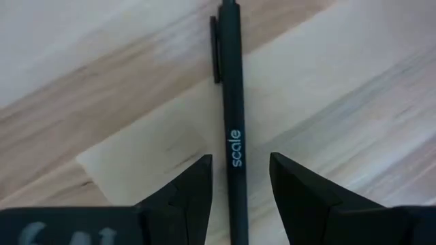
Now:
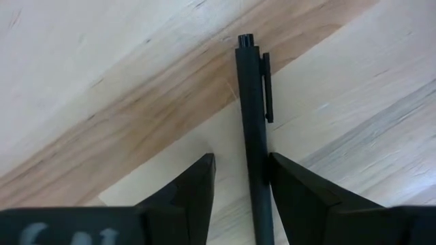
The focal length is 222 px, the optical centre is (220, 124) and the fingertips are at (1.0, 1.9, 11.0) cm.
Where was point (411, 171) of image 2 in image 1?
[379, 148]
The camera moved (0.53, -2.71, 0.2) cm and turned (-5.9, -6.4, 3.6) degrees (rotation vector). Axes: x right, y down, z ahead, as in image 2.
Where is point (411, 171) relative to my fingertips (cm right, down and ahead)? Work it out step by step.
Match in image 1: (379, 148)
Lens distortion: small
Without the rotation = (379, 148) rotated by (5.9, 6.4, -3.6) degrees = (420, 114)
Shift in y = 114 - 171 = -57 px
Pixels from centre = 114 - 124 = -10 px
Depth = (focal length * move down - pixels from centre * move ahead) / shift = (222 * (-2.71) - (-10) * 0.2) / (-57) = (-601.62 - (-2)) / (-57) = -599.62 / (-57) = 10.5 cm
Right of the camera ≈ 9.2 cm
Down from the camera ≈ 2.3 cm
From the fingertips = (right, down, depth) - fingertips = (9.2, 2.3, 10.5) - (1.0, 1.9, 11.0) = (8.2, 0.4, -0.5) cm
Is that point where the fingertips would close? no
